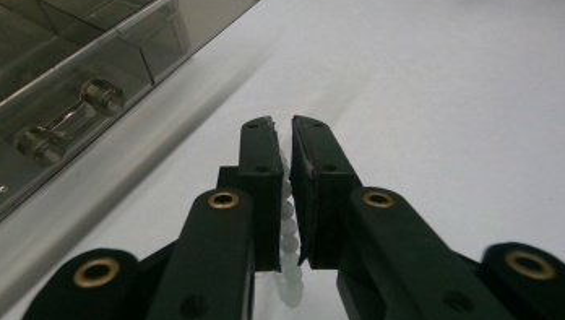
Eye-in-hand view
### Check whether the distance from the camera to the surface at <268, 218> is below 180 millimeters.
yes

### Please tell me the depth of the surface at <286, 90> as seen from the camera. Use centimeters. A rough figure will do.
It's 23 centimeters away.

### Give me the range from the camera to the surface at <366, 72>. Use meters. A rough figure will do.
Somewhere near 0.24 meters.

